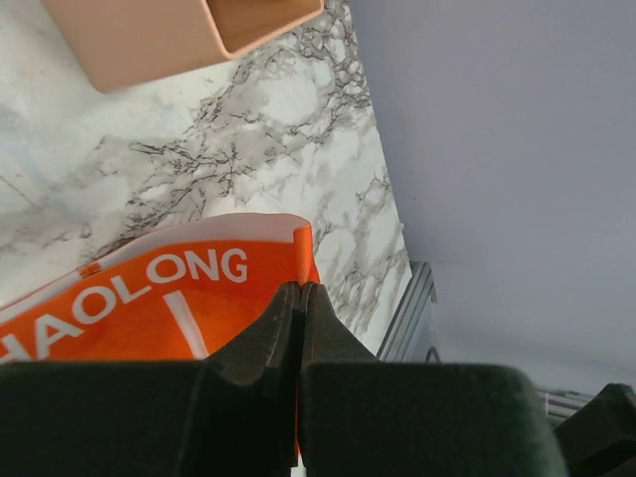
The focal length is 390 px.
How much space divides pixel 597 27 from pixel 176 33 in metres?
0.38

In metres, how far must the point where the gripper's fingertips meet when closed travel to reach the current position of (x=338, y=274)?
0.26

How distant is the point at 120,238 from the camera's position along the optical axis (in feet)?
0.67

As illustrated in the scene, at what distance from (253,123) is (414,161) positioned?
0.924ft

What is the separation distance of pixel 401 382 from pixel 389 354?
1.729 feet

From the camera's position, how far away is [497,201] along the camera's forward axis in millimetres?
496

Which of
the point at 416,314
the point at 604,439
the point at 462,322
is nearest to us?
the point at 604,439

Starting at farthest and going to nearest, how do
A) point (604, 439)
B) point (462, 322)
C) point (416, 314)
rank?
point (462, 322), point (416, 314), point (604, 439)

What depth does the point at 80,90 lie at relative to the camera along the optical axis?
184 mm

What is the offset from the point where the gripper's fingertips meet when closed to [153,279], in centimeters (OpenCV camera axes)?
(-7.9, 0.0, 5.0)

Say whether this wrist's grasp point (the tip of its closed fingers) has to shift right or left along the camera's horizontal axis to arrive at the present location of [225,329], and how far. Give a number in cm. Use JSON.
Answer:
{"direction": "left", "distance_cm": 4.5}

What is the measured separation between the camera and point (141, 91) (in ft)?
0.69

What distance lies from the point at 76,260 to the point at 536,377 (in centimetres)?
73.0

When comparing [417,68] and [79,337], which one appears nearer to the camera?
[79,337]

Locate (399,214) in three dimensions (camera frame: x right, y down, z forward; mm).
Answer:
(116, -43, 573)

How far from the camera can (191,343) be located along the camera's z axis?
20.7 cm

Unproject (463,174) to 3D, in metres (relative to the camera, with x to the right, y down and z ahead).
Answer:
(0.180, -0.087, 0.492)

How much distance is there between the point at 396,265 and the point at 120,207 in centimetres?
40.1

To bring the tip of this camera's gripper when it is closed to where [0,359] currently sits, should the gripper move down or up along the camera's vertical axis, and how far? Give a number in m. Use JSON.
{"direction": "down", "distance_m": 0.028}

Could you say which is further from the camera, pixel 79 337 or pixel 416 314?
pixel 416 314

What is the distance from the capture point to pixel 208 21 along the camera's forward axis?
0.447 feet

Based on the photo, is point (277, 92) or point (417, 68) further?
point (417, 68)

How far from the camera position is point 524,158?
0.45m

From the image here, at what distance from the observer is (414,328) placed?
24.13 inches

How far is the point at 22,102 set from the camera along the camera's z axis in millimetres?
165

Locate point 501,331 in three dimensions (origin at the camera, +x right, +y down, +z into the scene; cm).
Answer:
(29.8, 14.6, 64.2)

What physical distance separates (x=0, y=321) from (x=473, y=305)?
614mm
